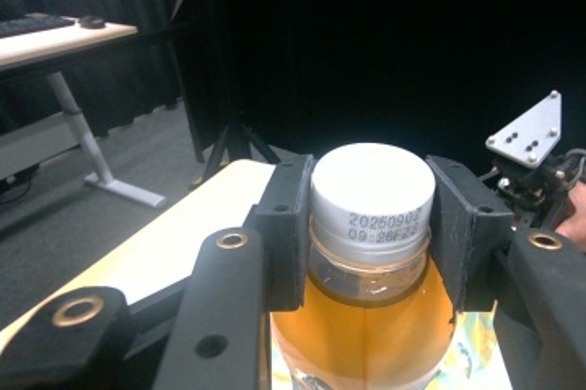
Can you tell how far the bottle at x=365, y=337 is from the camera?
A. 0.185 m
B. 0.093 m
B. 0.093 m
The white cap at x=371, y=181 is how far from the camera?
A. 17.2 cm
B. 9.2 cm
B. 9.2 cm
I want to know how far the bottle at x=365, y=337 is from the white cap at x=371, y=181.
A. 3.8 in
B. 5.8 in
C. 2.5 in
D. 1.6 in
D. 1.6 in
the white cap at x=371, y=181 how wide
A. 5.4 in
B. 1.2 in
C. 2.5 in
B. 1.2 in
